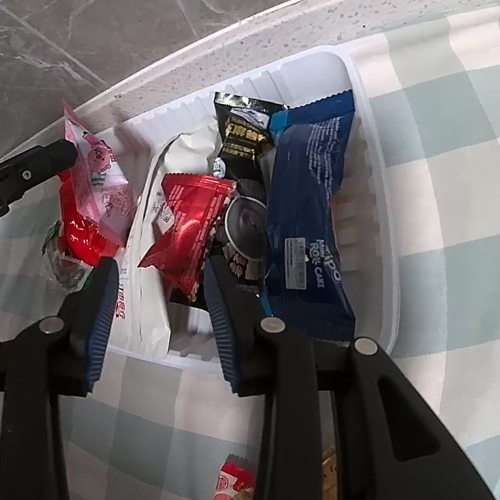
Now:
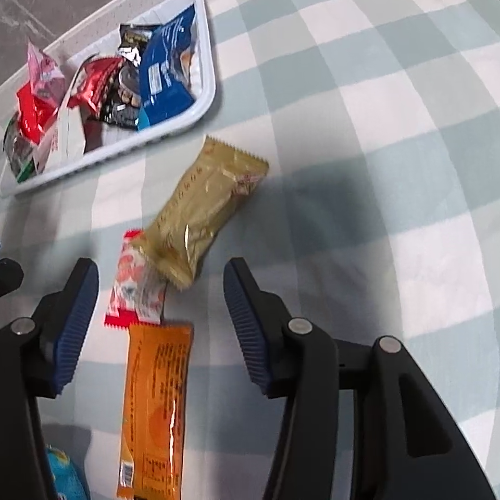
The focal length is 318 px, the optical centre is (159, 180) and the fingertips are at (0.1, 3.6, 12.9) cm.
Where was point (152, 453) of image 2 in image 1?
out of view
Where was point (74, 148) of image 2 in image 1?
[152, 334]
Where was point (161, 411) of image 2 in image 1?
out of view
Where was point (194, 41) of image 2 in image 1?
[350, 169]
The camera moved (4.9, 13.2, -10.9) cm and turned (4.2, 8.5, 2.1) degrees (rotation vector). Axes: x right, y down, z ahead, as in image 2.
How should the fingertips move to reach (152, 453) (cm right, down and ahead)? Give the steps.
Match in image 1: out of view, so can't triangulate
Estimated depth ≈ 13.5 cm
Right of the camera ≈ -0.4 cm
Down from the camera ≈ 16.0 cm
From the fingertips = (right, down, depth) - fingertips = (-0.4, 16.0, 13.5) - (0.1, 3.6, 12.9) = (-0.5, 12.4, 0.6) cm
Between the fingers? no
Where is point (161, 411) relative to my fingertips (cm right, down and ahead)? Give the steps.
Match in image 1: out of view, so can't triangulate
Estimated depth ≈ 14.6 cm
Right of the camera ≈ 0.1 cm
Down from the camera ≈ 13.2 cm
From the fingertips = (right, down, depth) - fingertips = (0.1, 13.2, 14.6) - (0.1, 3.6, 12.9) = (0.0, 9.6, 1.7) cm
Between the fingers? no
